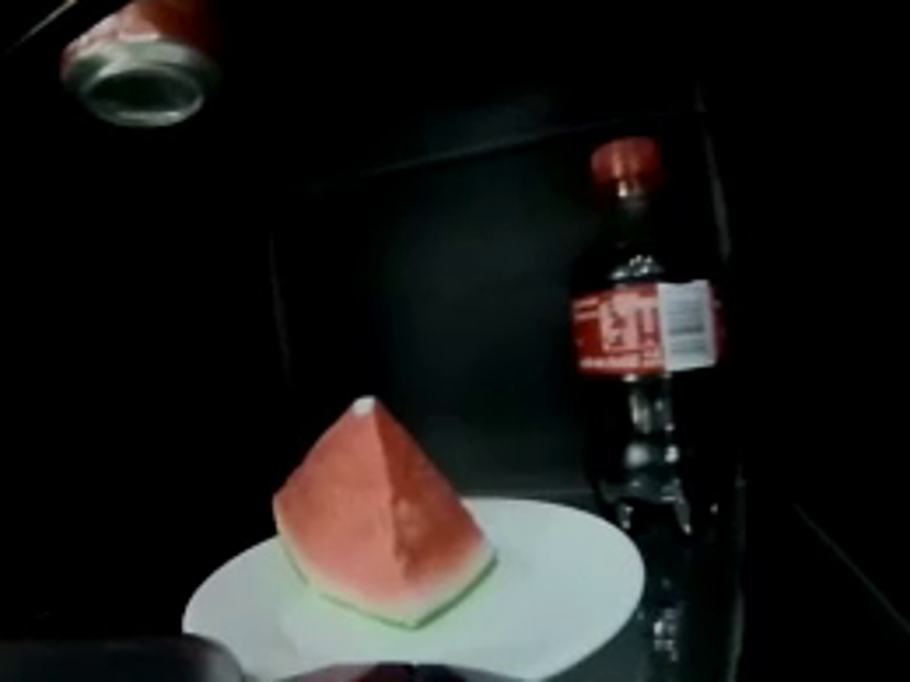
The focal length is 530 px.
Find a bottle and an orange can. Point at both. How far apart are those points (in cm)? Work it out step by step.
Bottle: pixel (645, 313), depth ≈ 17.2 cm
Orange can: pixel (141, 68), depth ≈ 15.4 cm
Difference across the image ≈ 19.4 cm
Depth difference = 17.2 − 15.4 = 1.8 cm
Distance = √(difference across the image² + depth difference²) = √(19.4² + 1.8²) = 19.5 cm
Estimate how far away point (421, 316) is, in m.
0.315
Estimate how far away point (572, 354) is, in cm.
28.5
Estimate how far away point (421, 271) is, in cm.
31.2
